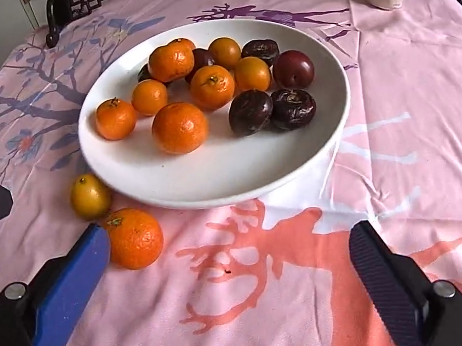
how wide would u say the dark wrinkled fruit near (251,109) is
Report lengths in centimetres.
4 cm wide.

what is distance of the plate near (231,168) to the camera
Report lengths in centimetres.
Somewhere near 25 cm.

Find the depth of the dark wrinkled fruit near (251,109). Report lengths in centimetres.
Approximately 25 cm.

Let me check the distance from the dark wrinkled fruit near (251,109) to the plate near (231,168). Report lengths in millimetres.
They're about 50 mm apart.

